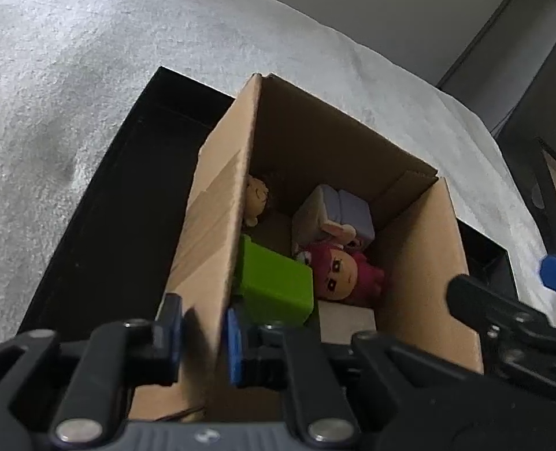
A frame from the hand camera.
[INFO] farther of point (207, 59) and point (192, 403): Point (207, 59)
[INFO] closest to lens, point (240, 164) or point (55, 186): Point (240, 164)
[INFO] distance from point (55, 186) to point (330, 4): 63 inches
